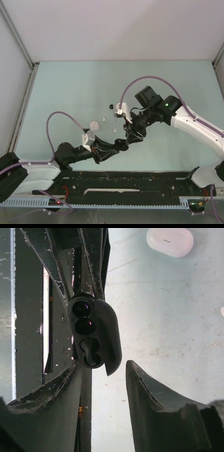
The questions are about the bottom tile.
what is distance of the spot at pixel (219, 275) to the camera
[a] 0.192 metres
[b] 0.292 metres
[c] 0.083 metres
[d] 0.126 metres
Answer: b
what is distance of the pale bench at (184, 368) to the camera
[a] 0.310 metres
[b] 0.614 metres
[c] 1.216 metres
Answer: a
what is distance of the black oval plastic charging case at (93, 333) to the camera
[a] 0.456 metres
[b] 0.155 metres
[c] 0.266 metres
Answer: b
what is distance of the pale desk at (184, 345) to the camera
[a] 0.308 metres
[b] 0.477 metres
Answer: a
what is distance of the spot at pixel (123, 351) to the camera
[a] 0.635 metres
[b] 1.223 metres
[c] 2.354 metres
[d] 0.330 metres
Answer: d
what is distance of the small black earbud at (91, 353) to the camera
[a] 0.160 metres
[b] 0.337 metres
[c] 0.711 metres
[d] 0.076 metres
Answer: a
